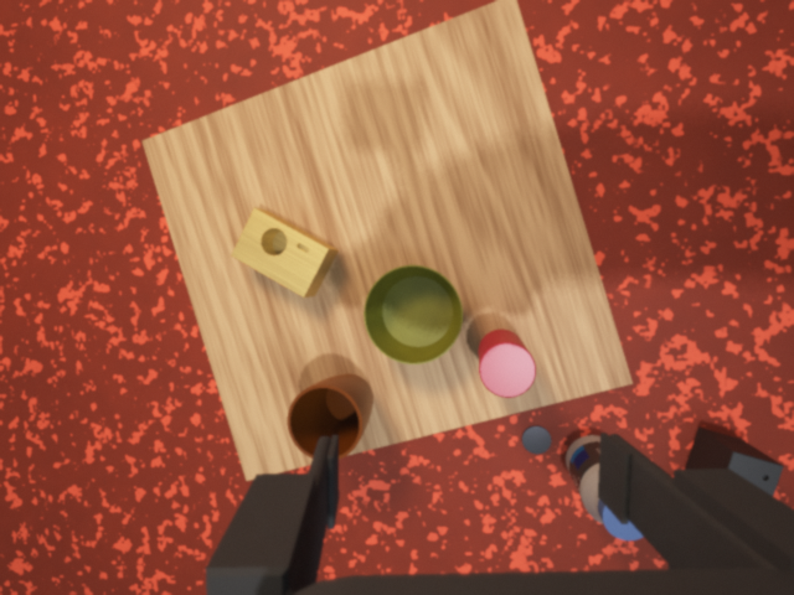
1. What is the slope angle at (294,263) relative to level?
About 0°
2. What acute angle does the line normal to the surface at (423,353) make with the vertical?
About 74°
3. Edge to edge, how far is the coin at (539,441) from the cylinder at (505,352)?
About 5 centimeters
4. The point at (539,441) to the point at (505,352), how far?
About 12 centimeters
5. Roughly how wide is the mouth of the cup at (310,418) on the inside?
About 5 centimeters
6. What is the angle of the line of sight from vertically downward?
About 10°
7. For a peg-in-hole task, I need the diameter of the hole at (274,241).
About 2 centimeters
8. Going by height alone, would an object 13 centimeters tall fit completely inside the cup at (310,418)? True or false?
False
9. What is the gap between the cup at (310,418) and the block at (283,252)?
About 7 centimeters
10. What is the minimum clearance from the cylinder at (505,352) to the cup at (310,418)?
About 9 centimeters
